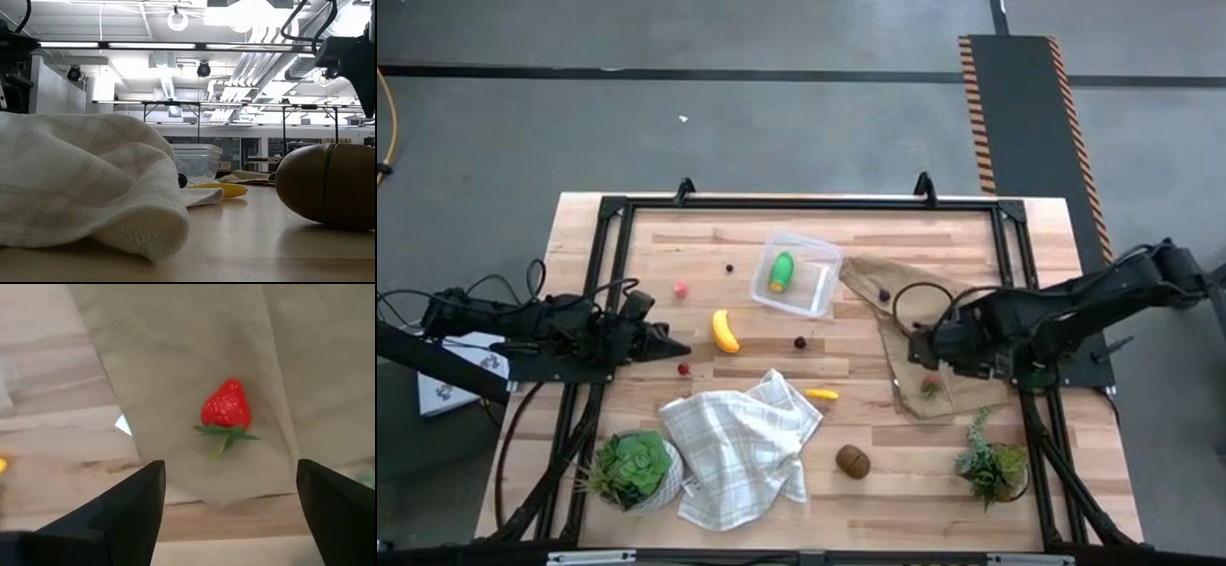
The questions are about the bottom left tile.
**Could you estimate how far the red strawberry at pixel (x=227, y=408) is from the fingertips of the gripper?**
About 7.2 centimetres straight-line.

